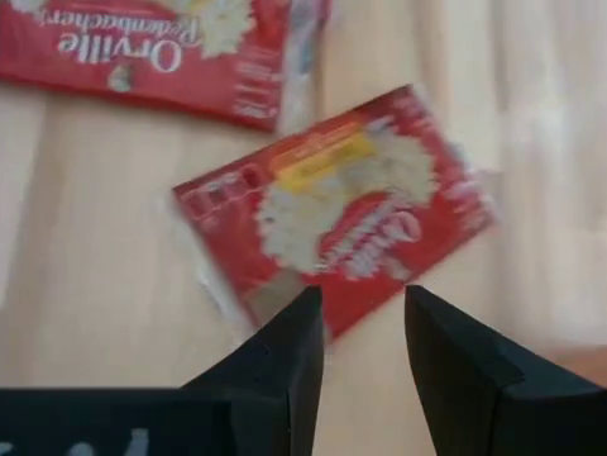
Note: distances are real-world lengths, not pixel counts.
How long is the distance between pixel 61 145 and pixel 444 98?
9.01 inches

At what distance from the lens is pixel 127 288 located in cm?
19.1

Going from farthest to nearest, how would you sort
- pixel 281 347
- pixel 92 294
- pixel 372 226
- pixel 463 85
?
pixel 463 85, pixel 372 226, pixel 92 294, pixel 281 347

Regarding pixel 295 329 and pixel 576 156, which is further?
pixel 576 156

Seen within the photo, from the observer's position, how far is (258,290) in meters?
0.20

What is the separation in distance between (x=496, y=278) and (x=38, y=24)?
0.905 feet

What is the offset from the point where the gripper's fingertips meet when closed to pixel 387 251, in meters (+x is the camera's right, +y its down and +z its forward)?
(0.028, -0.006, 0.114)

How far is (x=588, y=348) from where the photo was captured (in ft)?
0.84

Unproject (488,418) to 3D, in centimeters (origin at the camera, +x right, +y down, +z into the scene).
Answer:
(2.9, 3.0, 6.1)

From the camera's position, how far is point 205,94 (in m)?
0.20

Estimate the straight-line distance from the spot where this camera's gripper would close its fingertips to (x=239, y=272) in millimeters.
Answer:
100

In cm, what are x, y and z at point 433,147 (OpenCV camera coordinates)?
(8.2, -5.0, 25.2)

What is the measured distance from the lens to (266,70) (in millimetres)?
211

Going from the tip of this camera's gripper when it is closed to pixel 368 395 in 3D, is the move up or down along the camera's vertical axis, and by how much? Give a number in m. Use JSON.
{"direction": "down", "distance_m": 0.069}

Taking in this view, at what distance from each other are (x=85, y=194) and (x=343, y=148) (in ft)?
0.42

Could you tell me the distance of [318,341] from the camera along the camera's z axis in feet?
0.28

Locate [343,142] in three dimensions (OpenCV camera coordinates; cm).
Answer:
(2.3, -4.7, 22.6)

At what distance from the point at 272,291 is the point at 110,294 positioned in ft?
0.24

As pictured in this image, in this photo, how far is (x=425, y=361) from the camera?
8.7 centimetres

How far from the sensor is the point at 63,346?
17.9cm

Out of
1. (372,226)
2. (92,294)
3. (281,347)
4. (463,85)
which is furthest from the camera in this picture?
(463,85)

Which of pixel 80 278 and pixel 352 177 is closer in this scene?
pixel 80 278

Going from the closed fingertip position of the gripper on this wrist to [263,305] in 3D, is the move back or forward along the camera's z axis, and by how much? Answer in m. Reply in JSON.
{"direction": "forward", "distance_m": 0.089}

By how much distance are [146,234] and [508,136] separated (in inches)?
9.80

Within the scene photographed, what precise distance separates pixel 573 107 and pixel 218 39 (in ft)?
0.93

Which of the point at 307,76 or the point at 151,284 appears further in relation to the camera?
the point at 307,76

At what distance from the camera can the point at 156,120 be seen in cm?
21.2
